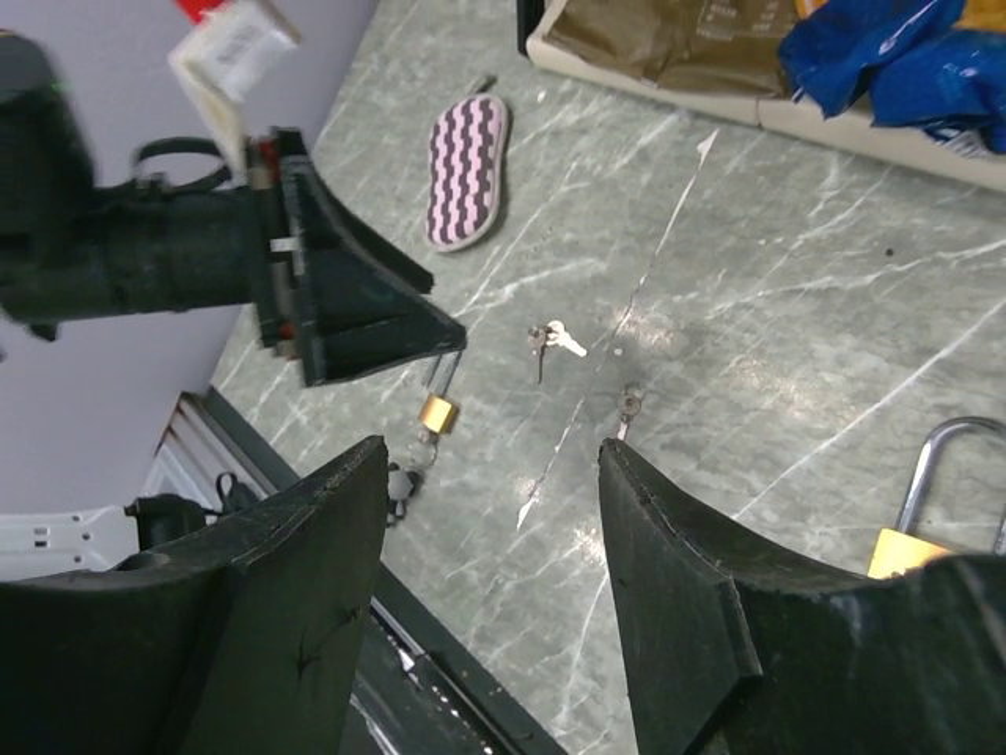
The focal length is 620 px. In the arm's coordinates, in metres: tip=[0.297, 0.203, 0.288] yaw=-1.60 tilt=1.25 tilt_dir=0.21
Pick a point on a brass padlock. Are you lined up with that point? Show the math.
Brass padlock: pixel (899, 551)
Spot straight below the gripper: (787, 517)
Gap right in the picture ≈ 0.056 m
Gap up in the picture ≈ -0.021 m
Picture right, in the arm's axes = (cos(yaw), sin(yaw)) = (cos(-1.60), sin(-1.60)) = (-0.029, -1.000)
Picture up, in the arm's axes = (-sin(yaw), cos(yaw)) = (1.000, -0.029)
Move = gap right × picture right + gap up × picture up = 0.056 × (-0.029, -1.000) + (-0.021) × (1.000, -0.029) = (-0.023, -0.055) m
Target = tip + move = (0.297, 0.203) + (-0.023, -0.055) = (0.274, 0.148) m
Length of the move = √((-0.023)² + (-0.055)²) = 0.060 m
Lined up (within 0.02 m)? 0.060 ≥ 0.02, so no
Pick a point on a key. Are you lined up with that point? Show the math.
Key: pixel (557, 331)
Spot straight below the gripper: (787, 517)
Gap right in the picture ≈ -0.153 m
Gap up in the picture ≈ 0.150 m
Picture right, in the arm's axes = (cos(yaw), sin(yaw)) = (cos(-1.60), sin(-1.60)) = (-0.029, -1.000)
Picture up, in the arm's axes = (-sin(yaw), cos(yaw)) = (1.000, -0.029)
Move = gap right × picture right + gap up × picture up = -0.153 × (-0.029, -1.000) + 0.150 × (1.000, -0.029) = (0.154, 0.149) m
Target = tip + move = (0.297, 0.203) + (0.154, 0.149) = (0.451, 0.352) m
Length of the move = √(0.154² + 0.149²) = 0.214 m
Lined up (within 0.02 m)? 0.214 ≥ 0.02, so no
